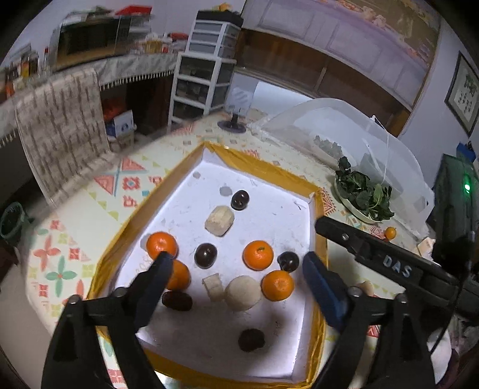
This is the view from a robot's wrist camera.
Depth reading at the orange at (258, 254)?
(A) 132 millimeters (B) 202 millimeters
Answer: (B) 202 millimeters
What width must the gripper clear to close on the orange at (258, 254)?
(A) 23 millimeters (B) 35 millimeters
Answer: (B) 35 millimeters
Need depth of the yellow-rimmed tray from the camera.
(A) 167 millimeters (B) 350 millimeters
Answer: (A) 167 millimeters
